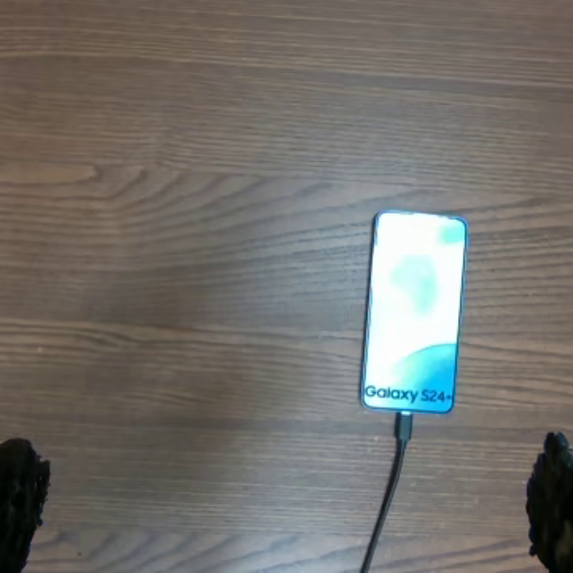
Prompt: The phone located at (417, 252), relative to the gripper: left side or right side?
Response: right

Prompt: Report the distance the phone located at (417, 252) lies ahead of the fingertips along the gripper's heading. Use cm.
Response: 31.3 cm

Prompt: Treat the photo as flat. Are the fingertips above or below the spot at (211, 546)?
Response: above

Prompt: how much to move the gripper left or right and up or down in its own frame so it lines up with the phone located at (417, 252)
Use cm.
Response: right 9.8 cm, then down 8.4 cm

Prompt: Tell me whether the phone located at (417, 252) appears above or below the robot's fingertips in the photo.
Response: above

